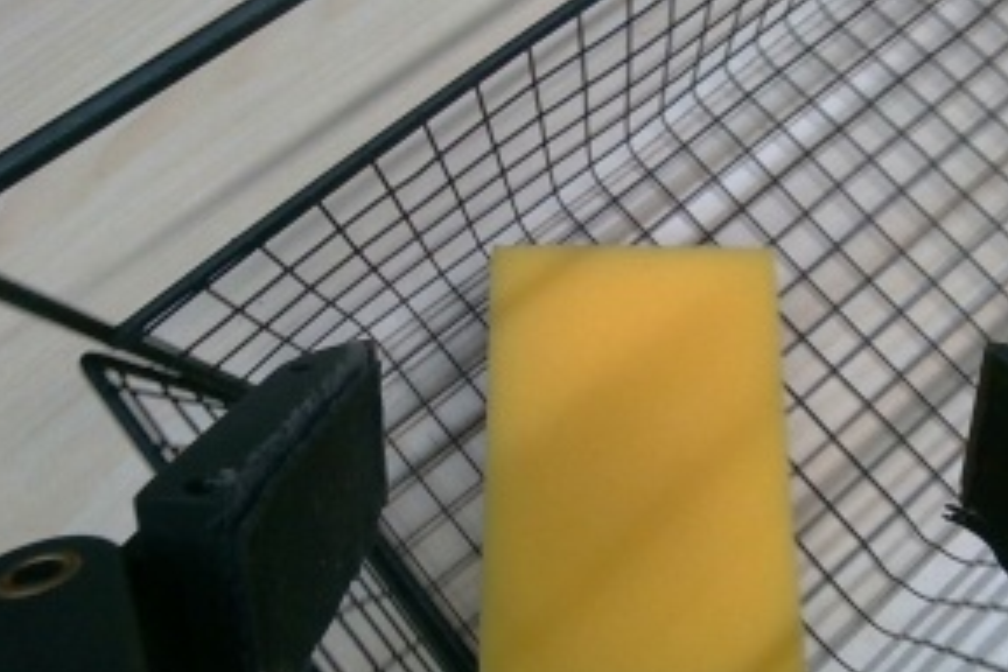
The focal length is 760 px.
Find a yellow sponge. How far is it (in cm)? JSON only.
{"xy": [638, 481], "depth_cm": 16.8}
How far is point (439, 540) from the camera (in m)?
0.20
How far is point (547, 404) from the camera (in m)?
0.17
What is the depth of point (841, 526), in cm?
19.9
